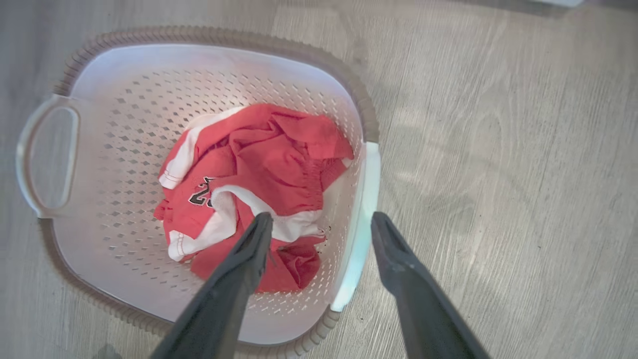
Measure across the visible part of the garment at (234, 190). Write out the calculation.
True span ≈ 20.0 cm
Edges: (160, 174), (321, 209)
Span in pixels = √((321 − 160)² + (209 − 174)²) = 165 px
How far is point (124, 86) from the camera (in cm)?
25.2
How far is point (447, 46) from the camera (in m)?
0.29
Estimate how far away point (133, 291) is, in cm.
21.7
